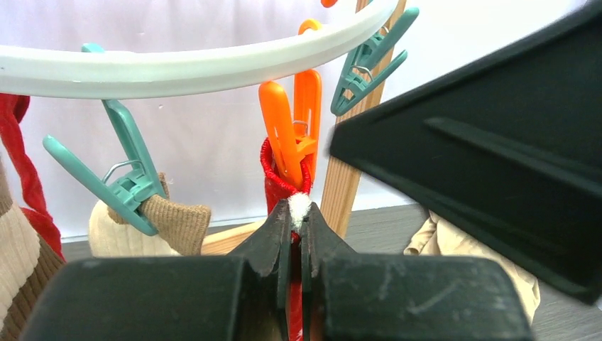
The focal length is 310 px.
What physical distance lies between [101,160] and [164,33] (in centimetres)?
22.6

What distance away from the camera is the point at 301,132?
0.14 metres

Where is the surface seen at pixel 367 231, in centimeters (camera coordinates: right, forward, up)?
(13.2, 60.8, -11.7)

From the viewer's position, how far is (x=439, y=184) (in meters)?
0.09

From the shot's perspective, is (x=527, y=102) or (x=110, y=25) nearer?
(x=527, y=102)

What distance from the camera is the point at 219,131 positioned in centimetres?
49.9

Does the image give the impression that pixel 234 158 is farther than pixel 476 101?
Yes

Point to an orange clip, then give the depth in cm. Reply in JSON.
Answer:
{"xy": [291, 138], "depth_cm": 12.6}

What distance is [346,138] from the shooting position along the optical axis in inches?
4.03

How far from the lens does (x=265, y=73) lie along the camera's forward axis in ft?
0.34

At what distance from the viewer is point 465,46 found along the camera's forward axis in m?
0.52

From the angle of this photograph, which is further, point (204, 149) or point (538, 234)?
point (204, 149)

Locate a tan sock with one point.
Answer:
(177, 224)

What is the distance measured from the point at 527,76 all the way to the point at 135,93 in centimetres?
10.5

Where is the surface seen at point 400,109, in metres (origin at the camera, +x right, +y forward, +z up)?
(0.030, 0.091, 0.019)

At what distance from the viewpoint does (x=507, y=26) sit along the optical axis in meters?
0.51

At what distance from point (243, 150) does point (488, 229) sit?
0.48 m

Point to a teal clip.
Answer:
(128, 181)

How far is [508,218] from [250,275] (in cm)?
7.5

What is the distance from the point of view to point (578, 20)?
2.52 inches
